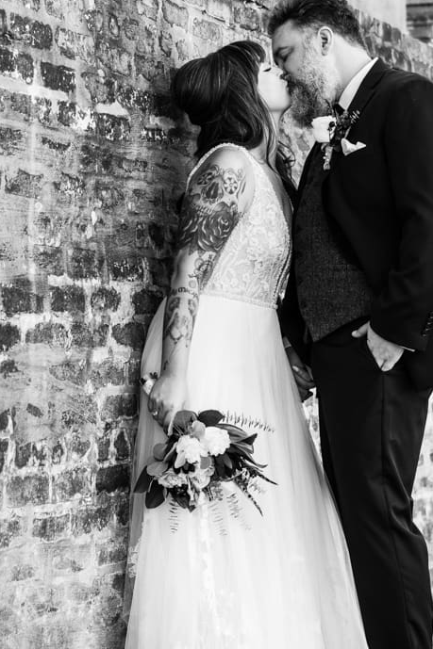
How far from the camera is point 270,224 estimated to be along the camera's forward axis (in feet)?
15.4

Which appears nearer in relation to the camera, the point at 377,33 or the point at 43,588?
the point at 43,588

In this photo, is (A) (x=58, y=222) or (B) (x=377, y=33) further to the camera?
(B) (x=377, y=33)

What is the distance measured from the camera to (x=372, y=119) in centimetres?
458

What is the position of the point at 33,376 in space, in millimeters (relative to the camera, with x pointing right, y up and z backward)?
(-484, -136, -4321)

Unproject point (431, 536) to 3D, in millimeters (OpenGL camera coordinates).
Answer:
(944, -928, -7162)

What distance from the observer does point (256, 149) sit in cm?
483

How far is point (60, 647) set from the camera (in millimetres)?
4431

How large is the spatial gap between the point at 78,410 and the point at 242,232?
2.26ft

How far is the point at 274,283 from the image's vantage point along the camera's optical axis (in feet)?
15.6

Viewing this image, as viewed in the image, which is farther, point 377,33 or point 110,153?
point 377,33

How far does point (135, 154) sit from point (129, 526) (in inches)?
42.8

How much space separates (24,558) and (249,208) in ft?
3.85

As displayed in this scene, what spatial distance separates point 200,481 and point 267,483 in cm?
29

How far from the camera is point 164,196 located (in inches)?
196

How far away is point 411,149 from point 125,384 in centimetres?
109

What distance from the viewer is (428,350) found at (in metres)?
4.51

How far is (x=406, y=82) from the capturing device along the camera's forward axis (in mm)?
4546

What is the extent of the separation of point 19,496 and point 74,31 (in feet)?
4.26

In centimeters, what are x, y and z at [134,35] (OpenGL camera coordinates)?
(-25, 87, -482)

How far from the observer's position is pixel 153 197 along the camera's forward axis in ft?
16.1
